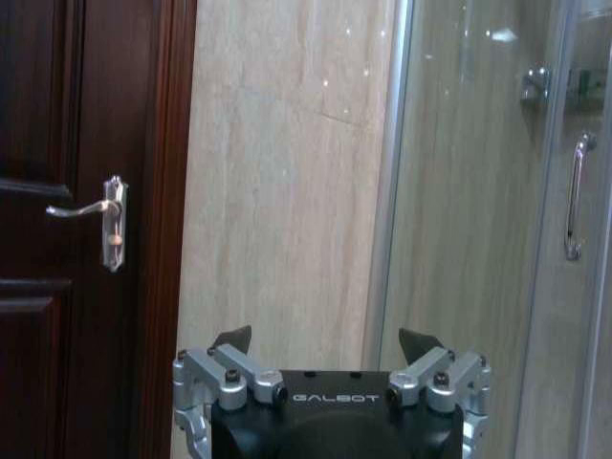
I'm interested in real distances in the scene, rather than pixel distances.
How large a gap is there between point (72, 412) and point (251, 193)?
484 mm

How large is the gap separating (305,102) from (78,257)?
20.67 inches

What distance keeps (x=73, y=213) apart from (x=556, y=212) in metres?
0.84

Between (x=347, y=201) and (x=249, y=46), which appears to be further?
(x=347, y=201)

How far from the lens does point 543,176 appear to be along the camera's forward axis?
1.780ft

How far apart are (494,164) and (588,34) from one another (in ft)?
0.65

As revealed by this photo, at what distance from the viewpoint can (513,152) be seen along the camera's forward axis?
58.6 centimetres

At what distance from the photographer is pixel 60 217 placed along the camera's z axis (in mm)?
579

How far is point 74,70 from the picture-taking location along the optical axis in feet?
1.89

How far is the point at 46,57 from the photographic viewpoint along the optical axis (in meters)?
0.56

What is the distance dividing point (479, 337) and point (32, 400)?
2.836ft

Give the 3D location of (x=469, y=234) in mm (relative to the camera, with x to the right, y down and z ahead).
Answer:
(326, 9, 649)

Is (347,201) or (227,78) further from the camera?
(347,201)

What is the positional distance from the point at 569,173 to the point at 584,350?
8.49 inches

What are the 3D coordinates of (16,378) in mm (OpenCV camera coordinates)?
(-547, 208, 566)

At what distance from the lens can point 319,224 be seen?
2.493 ft

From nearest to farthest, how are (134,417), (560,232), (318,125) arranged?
(560,232) → (134,417) → (318,125)

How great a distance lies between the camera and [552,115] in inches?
21.19

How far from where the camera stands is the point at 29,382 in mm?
575

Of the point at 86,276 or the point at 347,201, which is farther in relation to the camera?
the point at 347,201

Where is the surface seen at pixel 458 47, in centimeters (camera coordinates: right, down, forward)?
(32.9, -30.7, 70.2)

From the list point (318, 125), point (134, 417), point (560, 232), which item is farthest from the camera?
point (318, 125)

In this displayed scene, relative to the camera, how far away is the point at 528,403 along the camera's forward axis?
0.53 meters
